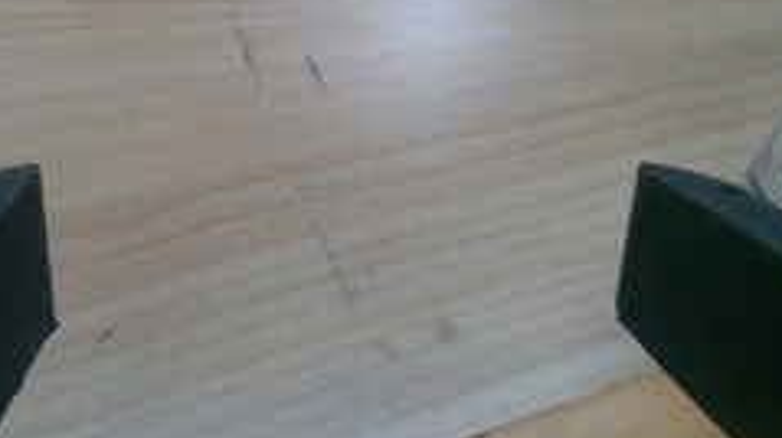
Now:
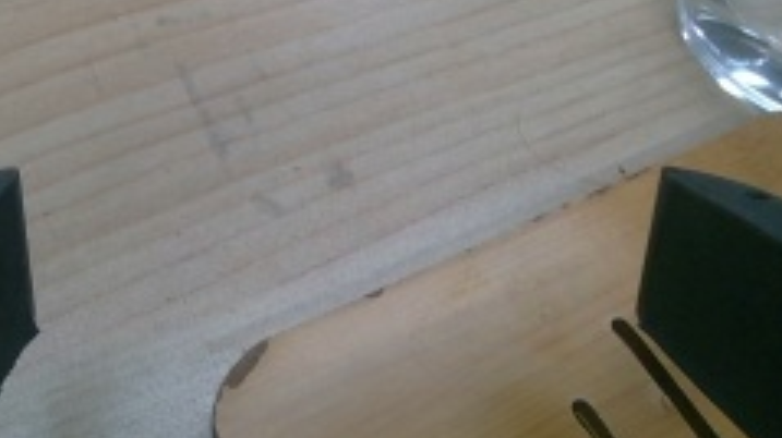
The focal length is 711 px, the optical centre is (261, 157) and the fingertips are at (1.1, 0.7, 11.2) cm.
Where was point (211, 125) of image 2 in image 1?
[341, 278]
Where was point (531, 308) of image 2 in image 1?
out of view
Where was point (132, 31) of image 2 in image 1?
[278, 192]
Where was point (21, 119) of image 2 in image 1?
[191, 259]
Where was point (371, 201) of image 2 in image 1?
[472, 355]
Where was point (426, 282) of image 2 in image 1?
[521, 430]
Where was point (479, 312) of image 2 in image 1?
out of view
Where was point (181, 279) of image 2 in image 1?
[318, 406]
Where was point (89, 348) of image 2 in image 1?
out of view
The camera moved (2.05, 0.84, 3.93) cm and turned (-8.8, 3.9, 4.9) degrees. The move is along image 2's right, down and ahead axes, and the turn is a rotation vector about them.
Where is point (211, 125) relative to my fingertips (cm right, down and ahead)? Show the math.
In image 1: (341, 278)
Lens distortion: small
Without the rotation = (341, 278) rotated by (8.8, -3.9, -4.9) degrees = (297, 162)
Parallax in x = 297 − 211 = 86 px
Pixels from centre = 297 − 261 = 36 px
Depth = (focal length × move right − pixels from centre × move ahead) / parallax = (711 × 2.05 − 36 × 3.93) / 86 = (1457.55 − 141.48) / 86 = 1316.07 / 86 = 15.3 cm
Right of the camera = (x − centre x) × depth / focal length = (211 − 261) × 15.3 / 711 = -1.1 cm
Down from the camera = (y − centre y) × depth / focal length = (125 − 157) × 15.3 / 711 = -0.7 cm
From the fingertips = (right, down, depth) − fingertips = (-1.1, -0.7, 15.3) − (1.1, 0.7, 11.2) = (-2.2, -1.4, 4.1) cm
Between the fingers? no
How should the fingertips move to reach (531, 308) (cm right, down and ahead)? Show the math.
In image 1: out of view, so can't triangulate
Depth ≈ 11.8 cm
Right of the camera = (x − centre x) × depth / focal length = (531 − 261) × 11.8 / 711 = 4.5 cm
Down from the camera = (y − centre y) × depth / focal length = (308 − 157) × 11.8 / 711 = 2.5 cm
From the fingertips = (right, down, depth) − fingertips = (4.5, 2.5, 11.8) − (1.1, 0.7, 11.2) = (3.4, 1.8, 0.6) cm
Between the fingers? no
